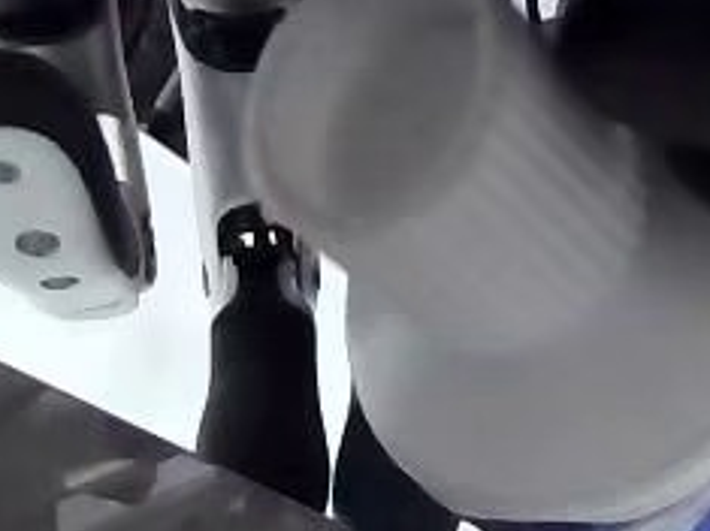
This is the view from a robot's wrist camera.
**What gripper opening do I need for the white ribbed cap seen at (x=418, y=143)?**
20 mm

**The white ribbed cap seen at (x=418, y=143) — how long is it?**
31 mm

